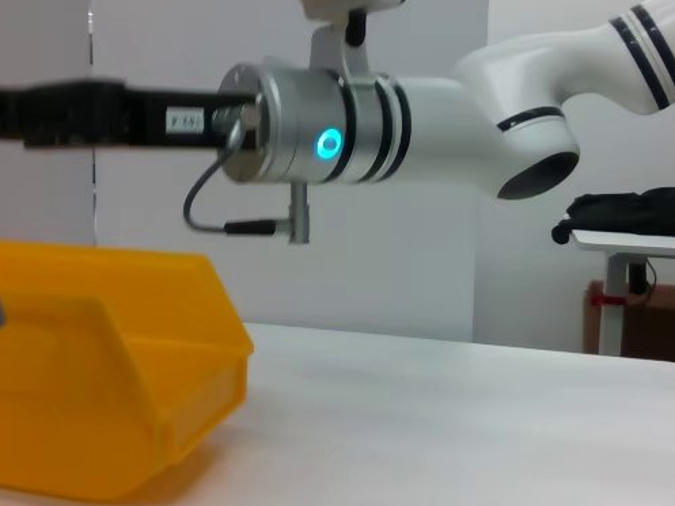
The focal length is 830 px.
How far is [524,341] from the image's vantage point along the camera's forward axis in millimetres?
2450

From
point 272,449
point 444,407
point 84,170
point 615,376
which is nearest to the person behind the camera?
point 272,449

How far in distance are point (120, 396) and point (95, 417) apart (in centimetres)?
2.0

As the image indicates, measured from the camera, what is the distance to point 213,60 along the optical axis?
2.621 ft

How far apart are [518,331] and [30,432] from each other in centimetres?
213.0

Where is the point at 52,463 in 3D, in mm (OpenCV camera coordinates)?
(-152, 112, 439)

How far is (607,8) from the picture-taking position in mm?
2223

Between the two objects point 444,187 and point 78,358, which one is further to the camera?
point 444,187

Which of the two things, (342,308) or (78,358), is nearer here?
(78,358)

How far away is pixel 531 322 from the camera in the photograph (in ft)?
8.00

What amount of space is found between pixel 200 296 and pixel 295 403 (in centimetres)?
12.7

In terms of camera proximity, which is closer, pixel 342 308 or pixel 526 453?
pixel 526 453

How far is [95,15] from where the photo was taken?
2.655ft

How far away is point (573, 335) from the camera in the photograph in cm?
242.0

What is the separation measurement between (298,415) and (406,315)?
251mm

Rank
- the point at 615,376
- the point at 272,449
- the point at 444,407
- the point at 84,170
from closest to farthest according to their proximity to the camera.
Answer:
the point at 272,449 → the point at 444,407 → the point at 615,376 → the point at 84,170

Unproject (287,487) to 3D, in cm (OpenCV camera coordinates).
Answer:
(-2.9, 13.4, 47.6)

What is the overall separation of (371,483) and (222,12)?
49.2 cm

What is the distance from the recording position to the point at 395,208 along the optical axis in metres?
0.80

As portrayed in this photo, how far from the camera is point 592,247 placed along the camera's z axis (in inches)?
68.91

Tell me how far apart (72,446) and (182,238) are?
16.62 inches

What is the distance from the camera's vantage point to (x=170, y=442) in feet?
1.41

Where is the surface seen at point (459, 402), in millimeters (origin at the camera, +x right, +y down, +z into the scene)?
(91, 111, 627)
